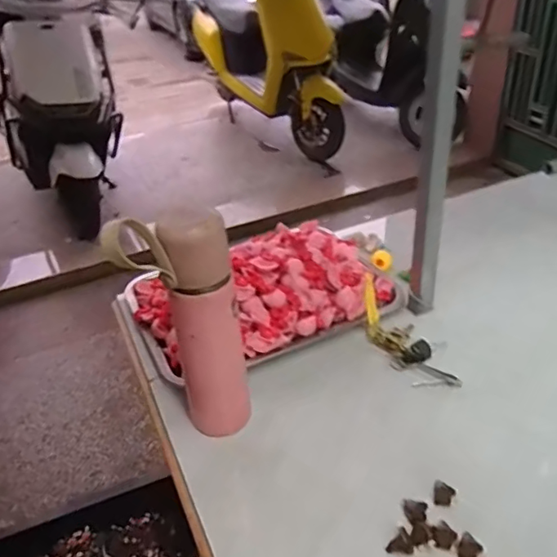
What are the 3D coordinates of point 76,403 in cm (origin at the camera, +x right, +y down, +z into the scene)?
(-62.1, 38.5, 164.6)

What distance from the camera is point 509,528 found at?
0.487 metres

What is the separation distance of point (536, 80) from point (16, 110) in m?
2.230

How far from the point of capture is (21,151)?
230.1 cm

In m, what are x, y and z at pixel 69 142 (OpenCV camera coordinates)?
(-0.907, -0.591, 2.329)

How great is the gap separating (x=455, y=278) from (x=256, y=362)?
330 mm

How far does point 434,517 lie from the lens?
0.499 m

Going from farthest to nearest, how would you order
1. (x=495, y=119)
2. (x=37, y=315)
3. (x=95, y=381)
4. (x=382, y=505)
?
(x=495, y=119) > (x=37, y=315) > (x=95, y=381) > (x=382, y=505)

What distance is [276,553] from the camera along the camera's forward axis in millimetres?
488

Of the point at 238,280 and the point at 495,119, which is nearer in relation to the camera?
the point at 238,280

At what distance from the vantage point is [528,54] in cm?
237.9

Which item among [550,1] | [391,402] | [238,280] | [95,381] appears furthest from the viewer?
[550,1]

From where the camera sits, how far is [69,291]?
2091mm

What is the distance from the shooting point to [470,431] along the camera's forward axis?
1.886ft

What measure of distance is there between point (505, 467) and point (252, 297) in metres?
0.354

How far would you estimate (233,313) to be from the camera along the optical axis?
525 mm

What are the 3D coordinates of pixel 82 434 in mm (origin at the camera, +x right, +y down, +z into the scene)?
(-564, 448, 1544)

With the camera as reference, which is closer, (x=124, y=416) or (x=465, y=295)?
(x=465, y=295)

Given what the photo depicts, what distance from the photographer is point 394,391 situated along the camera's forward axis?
2.069ft

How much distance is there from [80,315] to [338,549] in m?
1.711

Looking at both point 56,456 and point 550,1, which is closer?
point 56,456

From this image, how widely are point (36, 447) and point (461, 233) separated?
4.232 ft

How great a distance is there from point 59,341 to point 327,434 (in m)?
1.566
